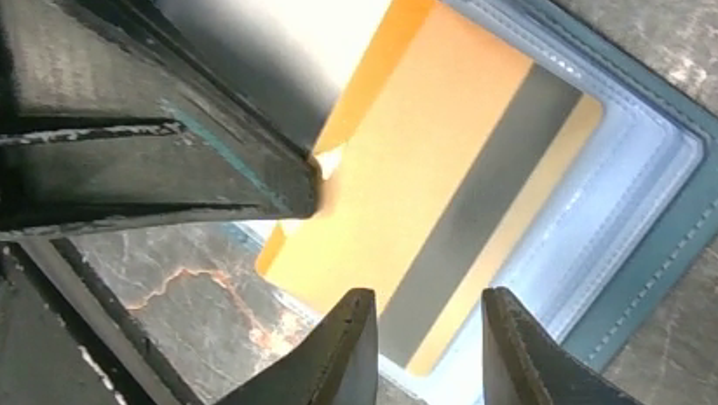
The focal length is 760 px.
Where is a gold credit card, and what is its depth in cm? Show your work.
Location: (457, 130)
Opposite edges: (327, 122), (516, 244)
Size in the image = √((516 - 327)² + (244 - 122)²) = 225 px
Actual size ≈ 5.4 cm
Distance = focal length · actual size / size in the image = 760 · 5.4 / 225 = 18.2 cm
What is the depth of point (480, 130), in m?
0.174
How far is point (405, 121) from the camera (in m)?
0.178
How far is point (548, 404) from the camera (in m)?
0.086
